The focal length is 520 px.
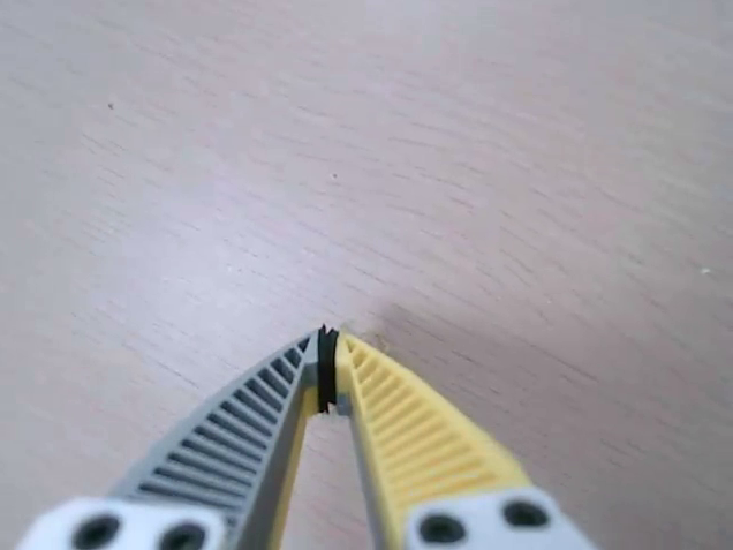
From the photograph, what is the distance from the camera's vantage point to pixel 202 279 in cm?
14.4

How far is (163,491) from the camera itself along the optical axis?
79mm

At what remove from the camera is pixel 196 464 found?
0.084 meters

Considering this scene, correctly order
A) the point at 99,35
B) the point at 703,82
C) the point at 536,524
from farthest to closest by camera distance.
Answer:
the point at 99,35
the point at 703,82
the point at 536,524

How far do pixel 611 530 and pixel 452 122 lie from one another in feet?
0.350

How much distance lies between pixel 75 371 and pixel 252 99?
0.095m

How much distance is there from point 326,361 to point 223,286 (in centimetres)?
4.1

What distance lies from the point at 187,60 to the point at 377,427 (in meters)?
0.107

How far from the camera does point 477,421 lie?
13.4 cm

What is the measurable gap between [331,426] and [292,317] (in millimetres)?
31

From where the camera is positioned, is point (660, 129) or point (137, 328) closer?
point (660, 129)

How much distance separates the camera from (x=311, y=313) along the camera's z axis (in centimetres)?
13.9

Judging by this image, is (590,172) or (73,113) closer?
(590,172)

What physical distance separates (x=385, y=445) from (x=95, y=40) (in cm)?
13.3

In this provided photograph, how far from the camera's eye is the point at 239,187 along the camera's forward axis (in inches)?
5.49

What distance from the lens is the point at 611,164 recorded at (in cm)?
12.2

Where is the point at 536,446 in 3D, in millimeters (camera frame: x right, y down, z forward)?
(42, 42, 132)

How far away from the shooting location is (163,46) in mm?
140

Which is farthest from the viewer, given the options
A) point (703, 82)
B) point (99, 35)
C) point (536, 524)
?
point (99, 35)

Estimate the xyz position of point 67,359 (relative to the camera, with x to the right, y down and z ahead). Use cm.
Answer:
(-8.9, 2.5, 15.5)

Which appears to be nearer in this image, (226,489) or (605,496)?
(226,489)

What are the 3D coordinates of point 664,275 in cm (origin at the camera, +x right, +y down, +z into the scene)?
(6.8, 0.0, 12.2)

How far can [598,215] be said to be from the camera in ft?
0.405
